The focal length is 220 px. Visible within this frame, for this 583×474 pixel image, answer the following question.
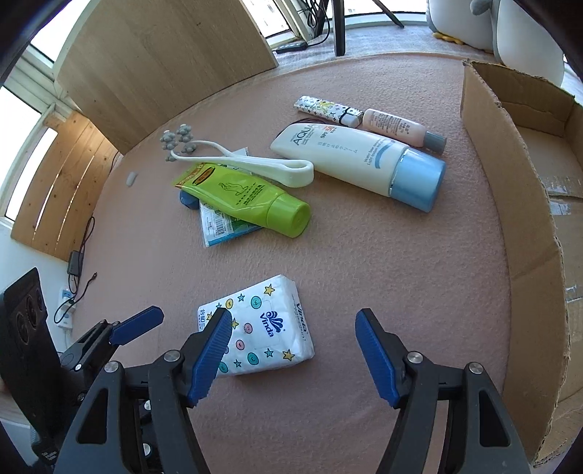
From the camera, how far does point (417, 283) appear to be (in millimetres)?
125

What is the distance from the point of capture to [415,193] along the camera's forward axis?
11.9 centimetres

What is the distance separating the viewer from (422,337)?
0.371 feet

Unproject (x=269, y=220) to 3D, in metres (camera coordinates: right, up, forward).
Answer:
(-0.016, 0.023, 0.157)

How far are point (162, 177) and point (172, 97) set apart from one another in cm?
22.5

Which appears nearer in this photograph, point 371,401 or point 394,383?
point 394,383

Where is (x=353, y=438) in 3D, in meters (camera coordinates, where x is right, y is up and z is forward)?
(0.040, -0.122, 0.106)

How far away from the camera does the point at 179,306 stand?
200 mm

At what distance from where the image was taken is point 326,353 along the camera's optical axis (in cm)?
13.4

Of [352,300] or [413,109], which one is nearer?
[352,300]

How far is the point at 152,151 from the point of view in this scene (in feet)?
1.234

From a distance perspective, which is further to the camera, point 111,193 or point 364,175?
point 111,193

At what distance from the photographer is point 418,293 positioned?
123mm

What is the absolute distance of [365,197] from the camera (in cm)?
15.6

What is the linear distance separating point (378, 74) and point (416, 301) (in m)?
0.256

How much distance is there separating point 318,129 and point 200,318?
0.566 ft

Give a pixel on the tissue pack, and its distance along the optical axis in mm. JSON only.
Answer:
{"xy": [262, 325], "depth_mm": 129}

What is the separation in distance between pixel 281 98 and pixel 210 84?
0.213 meters

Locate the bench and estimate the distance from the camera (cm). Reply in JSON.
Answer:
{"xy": [364, 273], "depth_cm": 14.1}

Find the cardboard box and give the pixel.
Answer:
(525, 204)
